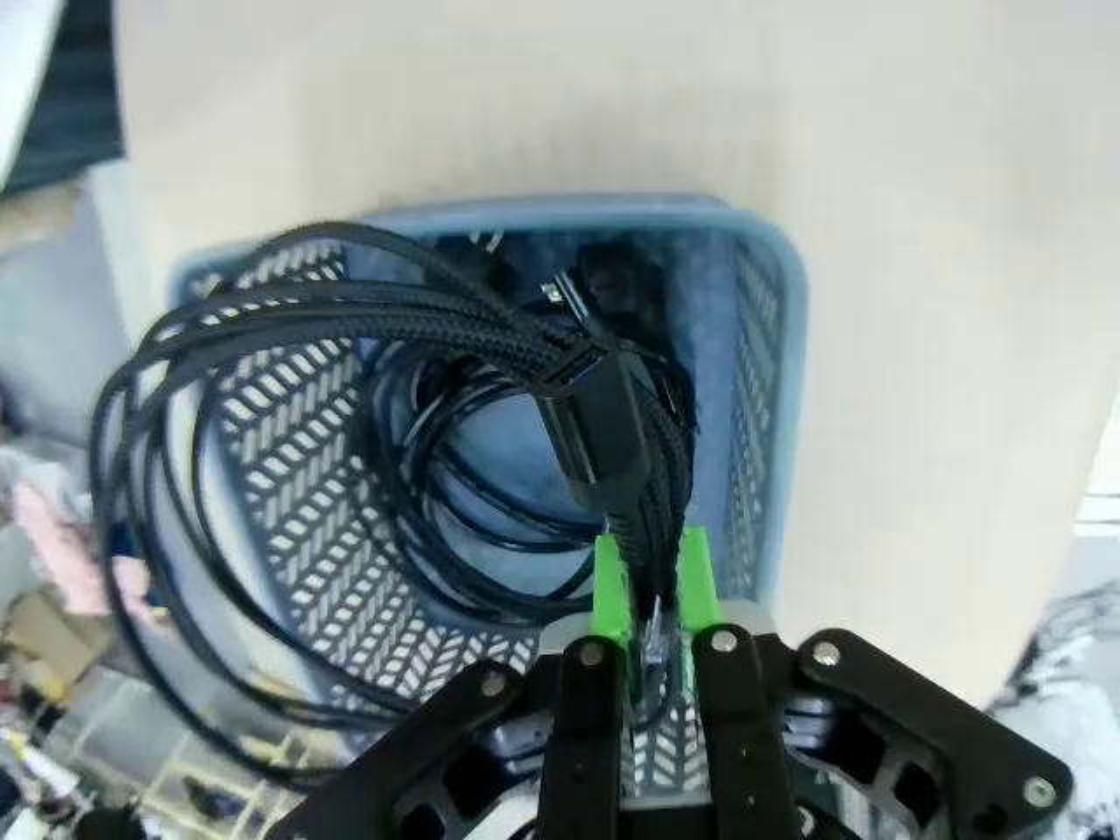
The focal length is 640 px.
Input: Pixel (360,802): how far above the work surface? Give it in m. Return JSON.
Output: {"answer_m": 0.262}
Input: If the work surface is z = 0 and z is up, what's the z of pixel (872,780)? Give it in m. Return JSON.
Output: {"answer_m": 0.240}
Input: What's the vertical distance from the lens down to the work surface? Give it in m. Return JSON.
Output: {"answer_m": 0.298}
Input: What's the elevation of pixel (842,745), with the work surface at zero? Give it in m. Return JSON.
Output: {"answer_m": 0.233}
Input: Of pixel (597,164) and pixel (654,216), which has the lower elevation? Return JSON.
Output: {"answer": "pixel (597,164)"}
